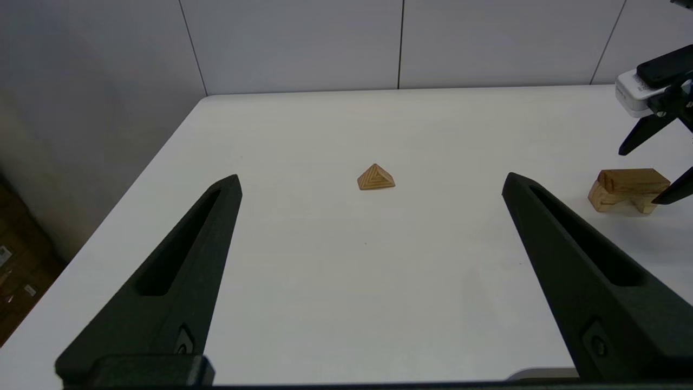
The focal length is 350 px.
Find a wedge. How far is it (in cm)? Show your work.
Location: (376, 177)
Edge pixels: (357, 179), (390, 174)
Size in the image = √((390 - 357)² + (179 - 174)²) = 33 px
Real size ≈ 4.4 cm
Depth = focal length · real size / size in the image = 350 · 4.4 / 33 = 46.7 cm
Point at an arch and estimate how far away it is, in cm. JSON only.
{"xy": [600, 199], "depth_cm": 40.9}
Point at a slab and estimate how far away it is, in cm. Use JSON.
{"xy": [631, 180], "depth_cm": 39.1}
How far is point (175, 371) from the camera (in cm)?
5.7
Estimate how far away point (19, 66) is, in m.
0.686
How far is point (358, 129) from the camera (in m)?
0.587
